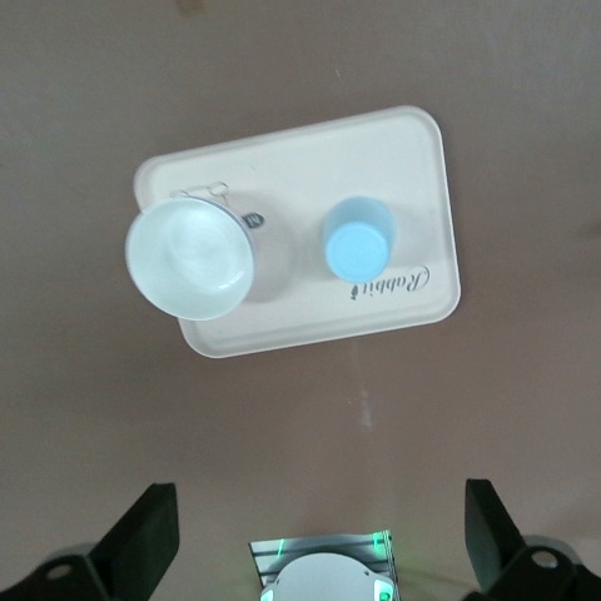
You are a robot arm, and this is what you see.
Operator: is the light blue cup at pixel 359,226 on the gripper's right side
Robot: yes
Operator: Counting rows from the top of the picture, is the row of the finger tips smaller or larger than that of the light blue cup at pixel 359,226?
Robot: larger
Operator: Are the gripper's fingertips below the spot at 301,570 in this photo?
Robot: no
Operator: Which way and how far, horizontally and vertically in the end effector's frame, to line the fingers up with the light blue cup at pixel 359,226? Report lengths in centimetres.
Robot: right 1 cm, then up 11 cm
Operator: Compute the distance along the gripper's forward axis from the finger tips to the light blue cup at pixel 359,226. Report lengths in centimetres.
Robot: 25 cm
